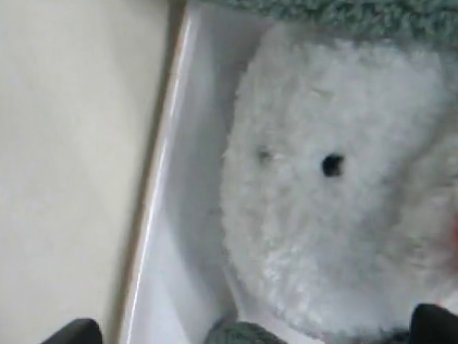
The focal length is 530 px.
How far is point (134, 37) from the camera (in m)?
0.22
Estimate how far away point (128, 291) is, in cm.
25.3
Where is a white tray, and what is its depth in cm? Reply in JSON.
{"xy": [181, 295], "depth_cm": 27.2}
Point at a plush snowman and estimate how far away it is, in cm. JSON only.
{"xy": [337, 113], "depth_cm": 17.1}
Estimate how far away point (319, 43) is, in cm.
17.7
